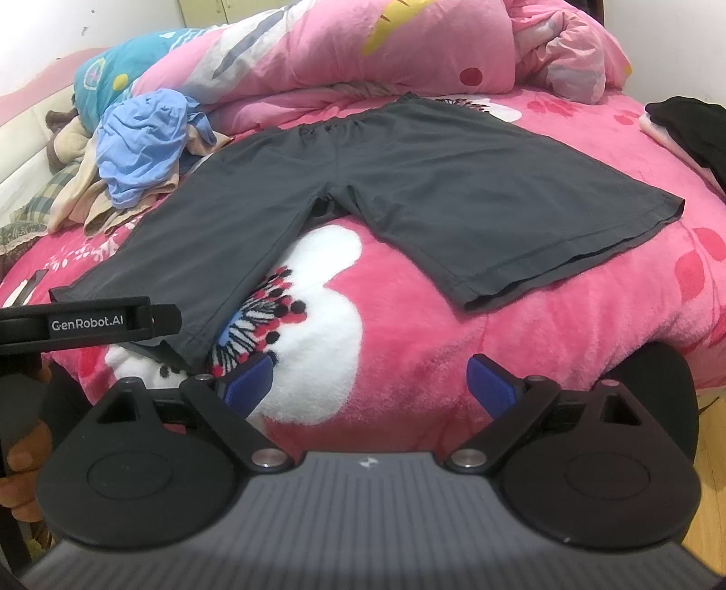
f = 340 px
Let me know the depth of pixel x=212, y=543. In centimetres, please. 3.5 centimetres
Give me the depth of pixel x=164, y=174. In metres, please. 0.473 metres
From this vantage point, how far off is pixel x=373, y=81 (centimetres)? 51.8 centimetres
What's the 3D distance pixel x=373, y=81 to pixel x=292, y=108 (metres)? 0.168 metres
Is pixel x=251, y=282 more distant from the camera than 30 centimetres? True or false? False
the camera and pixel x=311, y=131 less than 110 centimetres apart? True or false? True
